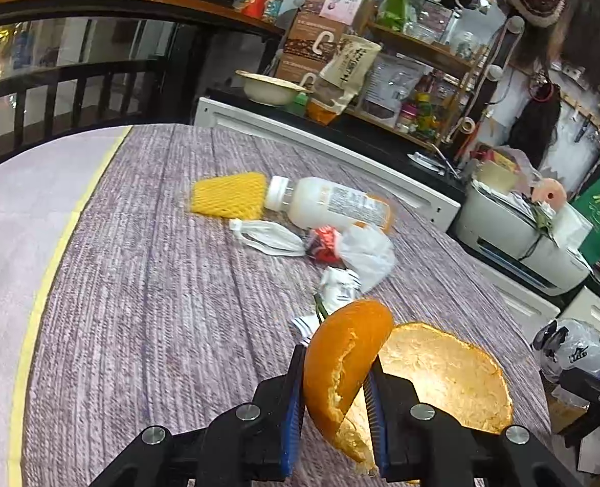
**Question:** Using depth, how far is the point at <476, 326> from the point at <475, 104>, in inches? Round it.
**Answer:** 33 inches

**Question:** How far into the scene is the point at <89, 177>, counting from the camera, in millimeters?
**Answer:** 329 millimeters

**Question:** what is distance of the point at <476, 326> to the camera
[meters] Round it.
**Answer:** 0.31 meters

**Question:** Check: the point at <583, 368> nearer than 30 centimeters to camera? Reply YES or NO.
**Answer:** YES

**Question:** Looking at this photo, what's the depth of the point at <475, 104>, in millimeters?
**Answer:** 838 millimeters

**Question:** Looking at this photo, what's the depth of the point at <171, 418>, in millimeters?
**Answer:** 149 millimeters

